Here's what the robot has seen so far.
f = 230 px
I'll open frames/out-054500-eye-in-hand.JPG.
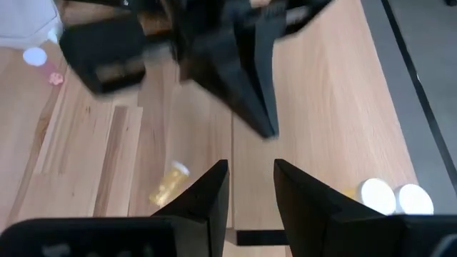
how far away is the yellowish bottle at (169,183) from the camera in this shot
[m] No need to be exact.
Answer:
0.34 meters
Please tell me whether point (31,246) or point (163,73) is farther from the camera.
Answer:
point (163,73)
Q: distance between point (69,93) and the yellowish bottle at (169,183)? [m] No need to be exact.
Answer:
0.22 meters
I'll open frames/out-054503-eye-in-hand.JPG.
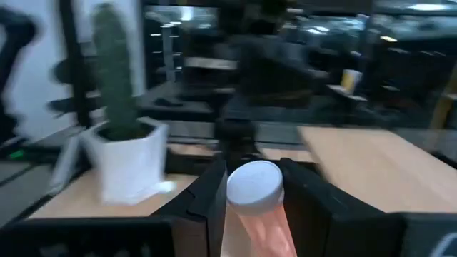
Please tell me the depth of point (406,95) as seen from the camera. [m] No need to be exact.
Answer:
1.93 meters
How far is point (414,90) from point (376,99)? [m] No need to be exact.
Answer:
0.28 meters
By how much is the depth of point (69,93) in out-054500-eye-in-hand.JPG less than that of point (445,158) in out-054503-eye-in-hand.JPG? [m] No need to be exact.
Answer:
2.27 meters
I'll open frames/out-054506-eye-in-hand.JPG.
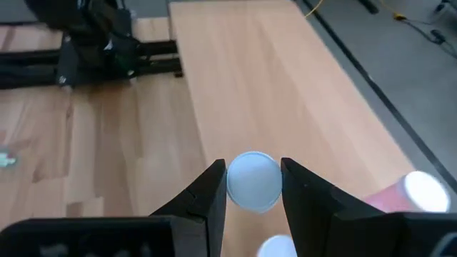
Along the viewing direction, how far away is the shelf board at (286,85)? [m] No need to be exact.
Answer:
0.26 meters
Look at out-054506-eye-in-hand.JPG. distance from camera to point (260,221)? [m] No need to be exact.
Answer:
0.18 meters
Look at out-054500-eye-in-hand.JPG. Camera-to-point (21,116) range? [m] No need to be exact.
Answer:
0.34 meters
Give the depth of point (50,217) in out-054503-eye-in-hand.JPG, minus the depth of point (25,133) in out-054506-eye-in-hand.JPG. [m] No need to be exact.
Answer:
0.06 meters
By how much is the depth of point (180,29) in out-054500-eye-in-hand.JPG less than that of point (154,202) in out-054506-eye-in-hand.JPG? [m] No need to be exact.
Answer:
0.19 meters
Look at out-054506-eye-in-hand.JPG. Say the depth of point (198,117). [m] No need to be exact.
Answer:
0.22 meters
